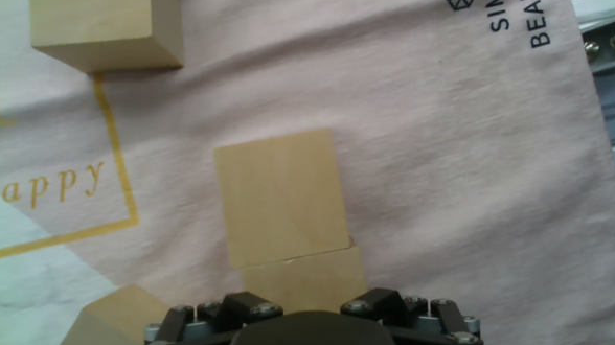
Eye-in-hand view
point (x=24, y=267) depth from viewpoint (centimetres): 29
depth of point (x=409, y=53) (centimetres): 29
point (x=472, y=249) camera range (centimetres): 28
